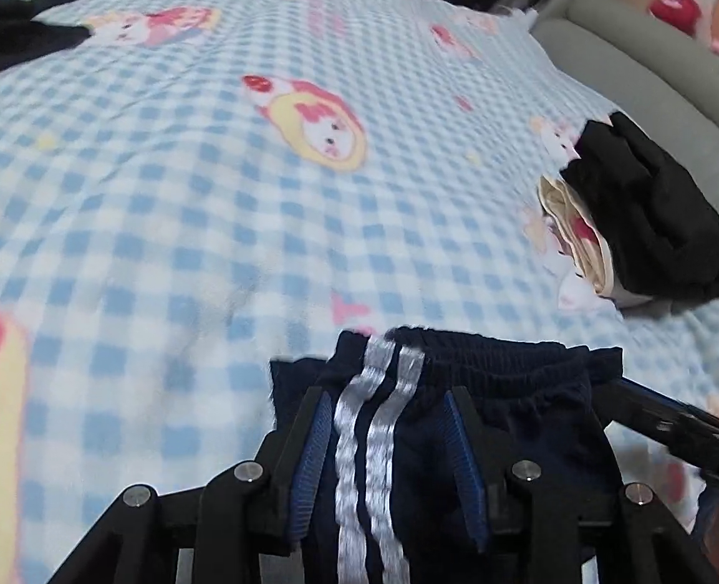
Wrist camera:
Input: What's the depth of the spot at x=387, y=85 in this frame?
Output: 44.0 centimetres
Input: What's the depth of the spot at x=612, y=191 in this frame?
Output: 34.0 centimetres
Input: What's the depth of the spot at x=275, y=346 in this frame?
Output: 16.4 centimetres
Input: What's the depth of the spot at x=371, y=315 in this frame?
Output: 20.2 centimetres
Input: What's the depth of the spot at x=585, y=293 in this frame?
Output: 33.4 centimetres
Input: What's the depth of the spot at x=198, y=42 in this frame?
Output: 34.9 centimetres
